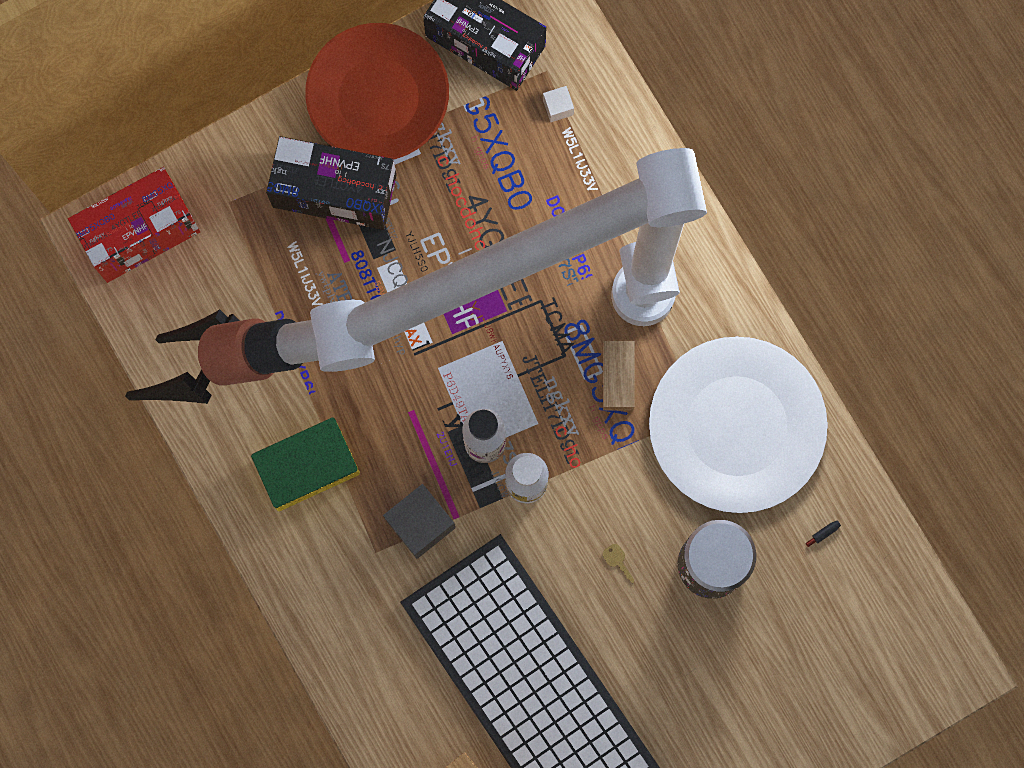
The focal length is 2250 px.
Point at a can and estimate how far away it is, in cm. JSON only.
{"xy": [716, 559], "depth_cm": 231.4}
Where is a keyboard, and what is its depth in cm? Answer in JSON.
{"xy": [521, 667], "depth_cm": 238.9}
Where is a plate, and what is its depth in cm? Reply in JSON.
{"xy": [738, 424], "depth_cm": 244.5}
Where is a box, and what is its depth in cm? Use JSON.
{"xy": [487, 36], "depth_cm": 244.8}
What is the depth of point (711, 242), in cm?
248.3
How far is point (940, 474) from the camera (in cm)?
337.5
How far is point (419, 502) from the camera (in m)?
2.38
